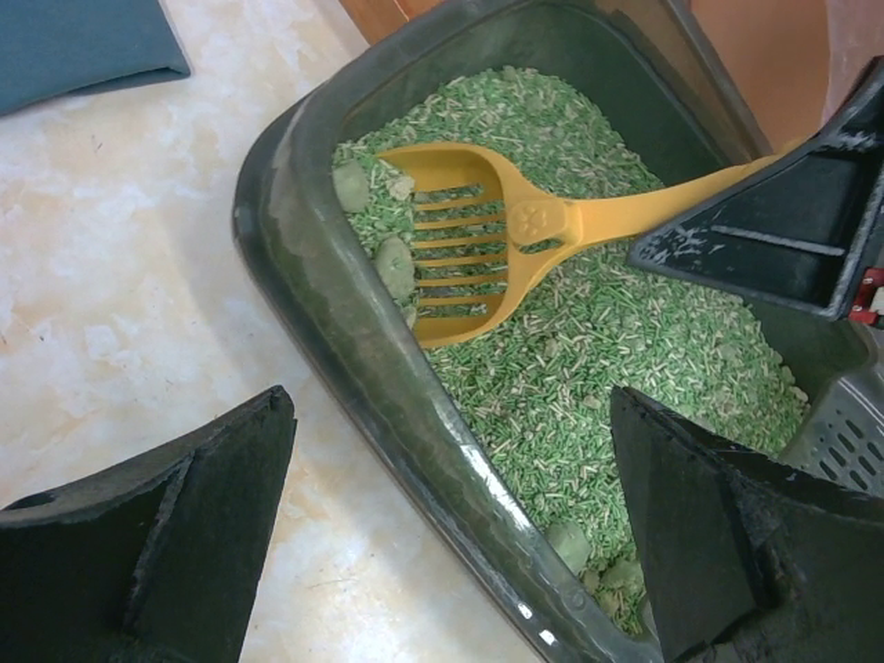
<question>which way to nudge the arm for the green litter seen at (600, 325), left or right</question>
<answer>For the green litter seen at (600, 325), it's right.</answer>
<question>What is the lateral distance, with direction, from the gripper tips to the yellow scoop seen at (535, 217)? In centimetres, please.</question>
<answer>Probably 3.6 cm to the right.</answer>
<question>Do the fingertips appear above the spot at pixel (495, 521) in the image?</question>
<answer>Yes.</answer>
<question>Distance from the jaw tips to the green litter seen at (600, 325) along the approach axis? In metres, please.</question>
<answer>Roughly 0.108 m.</answer>
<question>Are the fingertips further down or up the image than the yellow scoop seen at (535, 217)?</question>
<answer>The fingertips are further down in the image.</answer>
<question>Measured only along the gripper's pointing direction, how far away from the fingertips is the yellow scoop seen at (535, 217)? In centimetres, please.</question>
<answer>Approx. 11.0 cm.</answer>
